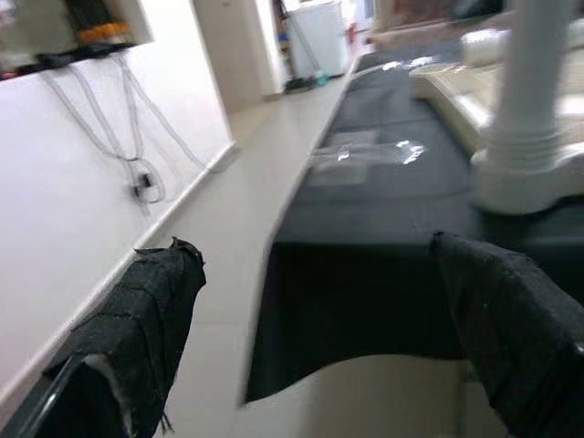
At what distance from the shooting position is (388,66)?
829 millimetres

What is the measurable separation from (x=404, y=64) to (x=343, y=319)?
27.21 inches

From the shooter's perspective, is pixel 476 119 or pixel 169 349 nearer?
pixel 169 349

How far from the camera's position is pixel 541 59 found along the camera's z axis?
0.729 ft

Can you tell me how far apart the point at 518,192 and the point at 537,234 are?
0.032 metres

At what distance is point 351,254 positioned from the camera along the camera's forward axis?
11.56 inches

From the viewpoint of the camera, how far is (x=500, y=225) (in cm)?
27.9

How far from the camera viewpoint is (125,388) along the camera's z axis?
0.212ft

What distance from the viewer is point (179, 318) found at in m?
0.084

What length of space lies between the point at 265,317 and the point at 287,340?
0.028 meters

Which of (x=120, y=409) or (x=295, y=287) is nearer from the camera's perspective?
(x=120, y=409)

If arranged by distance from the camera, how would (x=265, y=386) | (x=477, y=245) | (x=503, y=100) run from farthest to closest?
1. (x=265, y=386)
2. (x=503, y=100)
3. (x=477, y=245)

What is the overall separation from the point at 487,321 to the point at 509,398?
0.014 metres

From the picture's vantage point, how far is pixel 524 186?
0.254 meters

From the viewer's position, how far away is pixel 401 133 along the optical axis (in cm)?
48.1

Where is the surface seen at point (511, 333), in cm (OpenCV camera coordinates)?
(4.1, 2.1, 7.0)

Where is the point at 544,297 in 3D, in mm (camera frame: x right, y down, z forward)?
(45, 14, 66)

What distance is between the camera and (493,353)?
0.249ft

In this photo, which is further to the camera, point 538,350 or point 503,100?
point 503,100

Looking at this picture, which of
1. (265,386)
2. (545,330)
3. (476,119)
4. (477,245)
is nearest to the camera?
(545,330)

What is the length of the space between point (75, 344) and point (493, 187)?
288mm

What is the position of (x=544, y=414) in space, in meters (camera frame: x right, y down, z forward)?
(0.043, 0.033, 0.064)

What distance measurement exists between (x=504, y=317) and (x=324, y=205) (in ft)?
0.958
